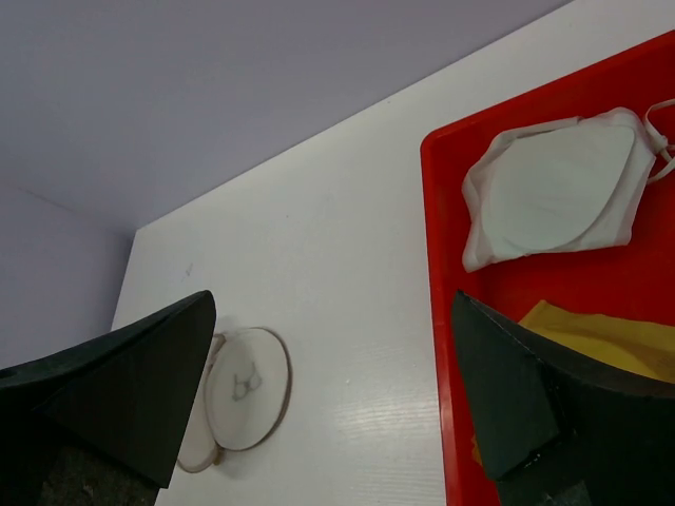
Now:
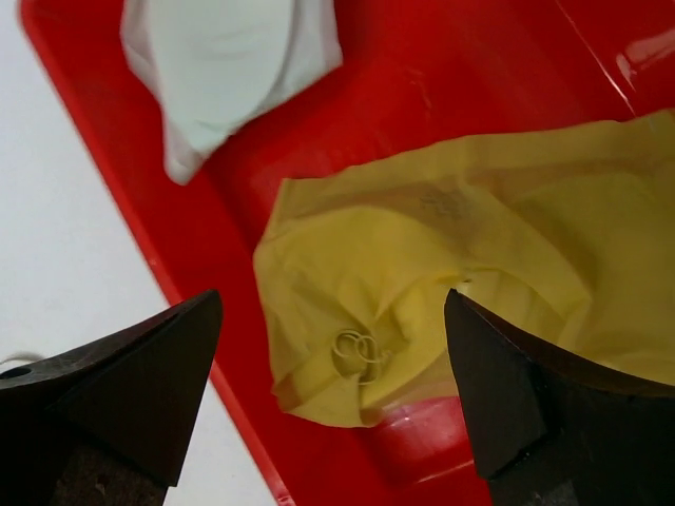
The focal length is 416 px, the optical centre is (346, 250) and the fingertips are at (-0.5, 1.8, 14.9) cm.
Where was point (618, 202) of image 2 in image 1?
out of view
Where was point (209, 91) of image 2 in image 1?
[522, 224]
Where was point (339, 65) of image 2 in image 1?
[624, 245]
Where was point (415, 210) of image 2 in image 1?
[653, 365]
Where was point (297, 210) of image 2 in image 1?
[548, 324]
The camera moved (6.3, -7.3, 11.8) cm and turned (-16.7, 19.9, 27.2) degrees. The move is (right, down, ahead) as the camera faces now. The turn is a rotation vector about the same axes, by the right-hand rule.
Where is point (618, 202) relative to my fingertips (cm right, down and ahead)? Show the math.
Same point in image 1: out of view, so can't triangulate
Depth ≈ 20.7 cm
Right of the camera ≈ 13.7 cm
Down from the camera ≈ -2.4 cm
Offset = (right, down, depth) - fingertips = (13.7, -2.4, 20.7) - (-0.5, 1.8, 14.9) = (14.2, -4.2, 5.8) cm
Would the fingertips close on that exact spot? no
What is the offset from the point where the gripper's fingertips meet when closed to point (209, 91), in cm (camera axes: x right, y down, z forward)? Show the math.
Same point in image 1: (522, 224)
Lens distortion: small
Without the rotation = (522, 224) rotated by (16.7, -19.9, -27.2) degrees = (320, 60)
Parallax in x = 320 - 209 = 111 px
Pixels from centre = 320 - 346 = -26 px
Depth = (focal length * move right - pixels from centre * move ahead) / parallax = (416 * 6.3 - (-26) * 11.8) / 111 = (2620.8 - (-306.8)) / 111 = 2927.6 / 111 = 26.4 cm
Right of the camera ≈ -8.8 cm
Down from the camera ≈ -10.2 cm
Offset = (right, down, depth) - fingertips = (-8.8, -10.2, 26.4) - (-0.5, 1.8, 14.9) = (-8.3, -12.0, 11.5) cm
Would the fingertips close on that exact spot? no
